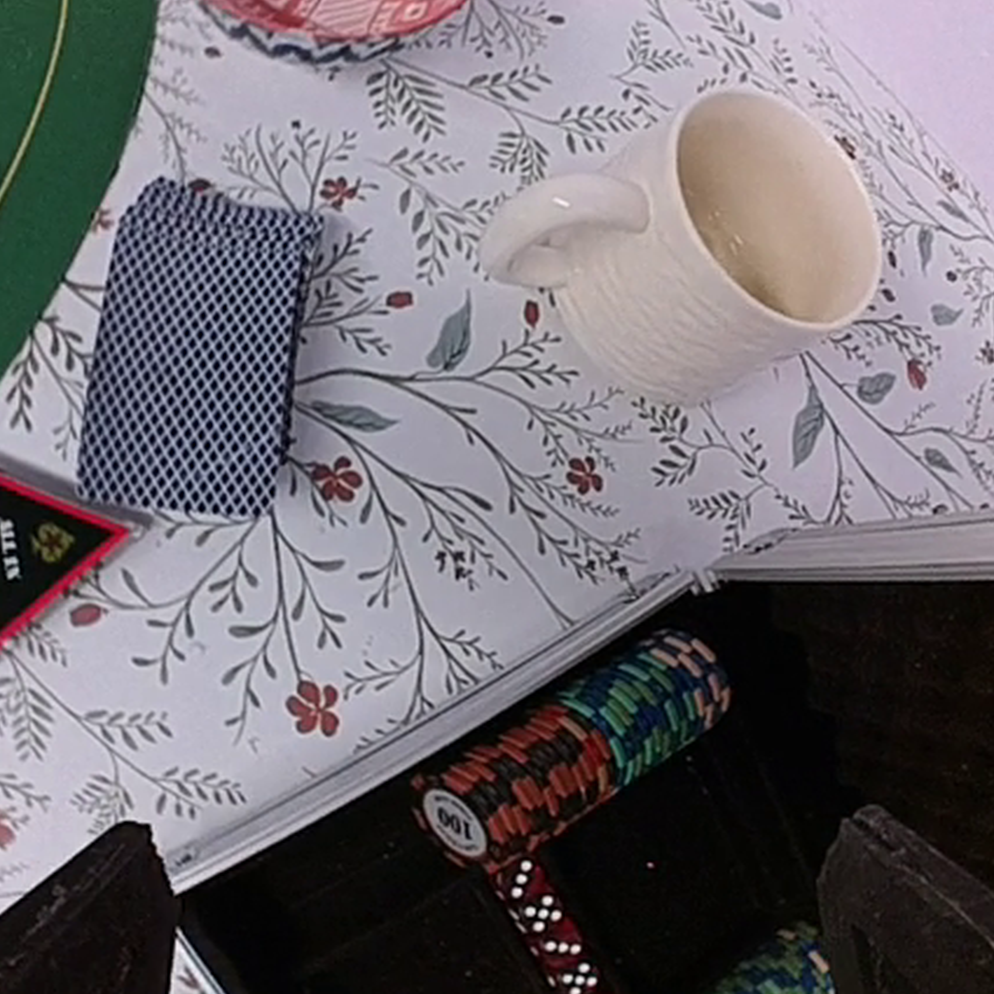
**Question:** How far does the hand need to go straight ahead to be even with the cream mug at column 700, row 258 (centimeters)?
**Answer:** 16.5

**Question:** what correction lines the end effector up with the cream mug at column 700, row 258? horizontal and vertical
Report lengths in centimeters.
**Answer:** right by 6.2 and up by 4.7

